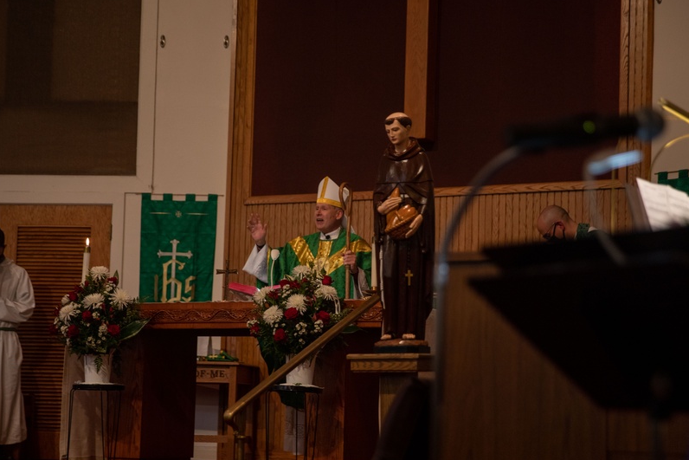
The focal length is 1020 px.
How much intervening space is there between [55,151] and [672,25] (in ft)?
17.4

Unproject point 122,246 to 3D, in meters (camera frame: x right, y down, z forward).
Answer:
(-1.95, 0.14, 8.91)

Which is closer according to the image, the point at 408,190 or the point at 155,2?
the point at 408,190

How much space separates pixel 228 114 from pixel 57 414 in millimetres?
2966

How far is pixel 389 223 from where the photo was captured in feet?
17.1

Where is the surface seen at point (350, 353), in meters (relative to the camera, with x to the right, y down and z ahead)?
(0.04, 0.78, 6.46)

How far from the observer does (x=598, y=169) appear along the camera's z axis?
5.27 feet

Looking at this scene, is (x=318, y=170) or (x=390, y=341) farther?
(x=318, y=170)

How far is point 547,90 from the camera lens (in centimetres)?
825

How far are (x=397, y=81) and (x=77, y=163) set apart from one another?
9.59 ft

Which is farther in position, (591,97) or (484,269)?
(591,97)

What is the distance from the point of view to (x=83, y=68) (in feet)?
30.0

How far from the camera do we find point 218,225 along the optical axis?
351 inches

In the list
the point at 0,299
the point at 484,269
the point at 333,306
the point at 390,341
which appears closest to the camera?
the point at 484,269

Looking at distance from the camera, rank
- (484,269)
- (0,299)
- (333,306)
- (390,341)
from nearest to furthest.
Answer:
(484,269) → (390,341) → (333,306) → (0,299)

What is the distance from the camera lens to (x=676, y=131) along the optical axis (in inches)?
297

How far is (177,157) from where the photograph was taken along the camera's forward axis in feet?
29.5

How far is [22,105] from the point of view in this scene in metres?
9.18

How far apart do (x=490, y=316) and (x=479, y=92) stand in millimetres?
5417

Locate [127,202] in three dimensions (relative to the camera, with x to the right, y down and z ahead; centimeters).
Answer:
(-191, -24, 894)

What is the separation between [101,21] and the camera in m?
9.16

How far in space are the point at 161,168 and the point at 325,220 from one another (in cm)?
192

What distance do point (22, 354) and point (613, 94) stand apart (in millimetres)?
5086
